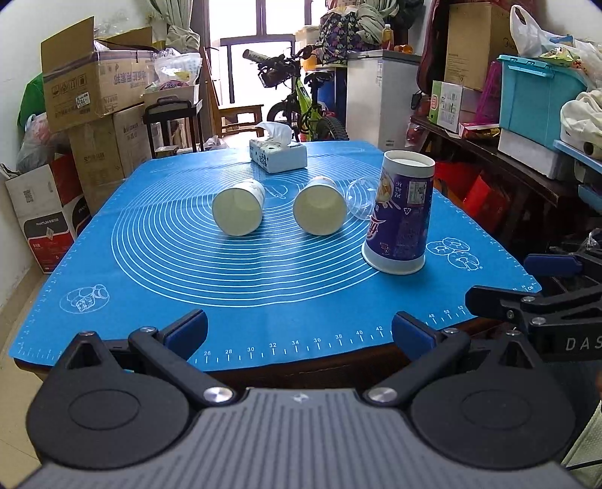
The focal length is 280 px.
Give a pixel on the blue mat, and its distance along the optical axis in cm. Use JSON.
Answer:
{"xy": [263, 286], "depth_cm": 30.4}

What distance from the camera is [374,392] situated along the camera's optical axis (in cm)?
6.1

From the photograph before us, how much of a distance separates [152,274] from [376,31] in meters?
2.091

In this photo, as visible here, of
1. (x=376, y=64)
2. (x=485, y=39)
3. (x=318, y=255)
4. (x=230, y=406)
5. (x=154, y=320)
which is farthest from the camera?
(x=376, y=64)

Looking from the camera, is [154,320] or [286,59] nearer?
[154,320]

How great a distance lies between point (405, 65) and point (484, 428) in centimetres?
173.9

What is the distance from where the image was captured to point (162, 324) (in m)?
0.252

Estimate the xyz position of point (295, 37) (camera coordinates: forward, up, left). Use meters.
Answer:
(2.584, 2.384, 0.080)

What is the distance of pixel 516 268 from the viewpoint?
0.315 m

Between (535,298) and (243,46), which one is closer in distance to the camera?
(535,298)

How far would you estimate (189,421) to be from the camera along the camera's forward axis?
1.91 inches

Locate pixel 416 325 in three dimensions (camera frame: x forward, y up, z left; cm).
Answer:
(11.6, -3.6, -5.2)

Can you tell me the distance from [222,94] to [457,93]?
269.7 cm

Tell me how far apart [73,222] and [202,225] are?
927mm

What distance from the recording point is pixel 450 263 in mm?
329

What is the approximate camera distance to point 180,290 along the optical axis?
0.971ft

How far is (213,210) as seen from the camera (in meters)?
0.370

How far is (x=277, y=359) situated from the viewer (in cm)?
22.5
